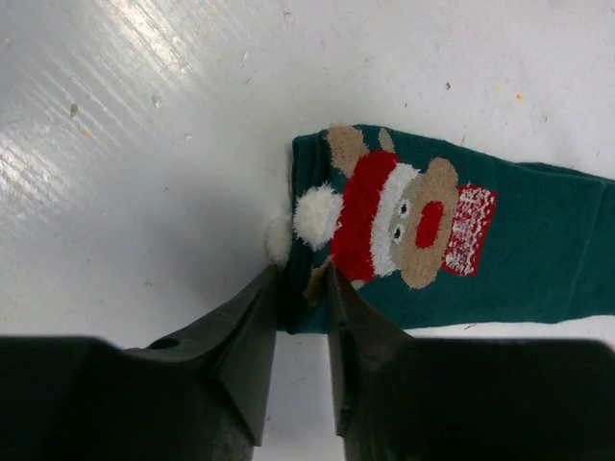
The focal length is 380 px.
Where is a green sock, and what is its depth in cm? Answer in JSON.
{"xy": [449, 234], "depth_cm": 16.5}
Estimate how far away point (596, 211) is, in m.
0.20
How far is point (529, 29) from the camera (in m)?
0.17
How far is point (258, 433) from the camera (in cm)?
10.9
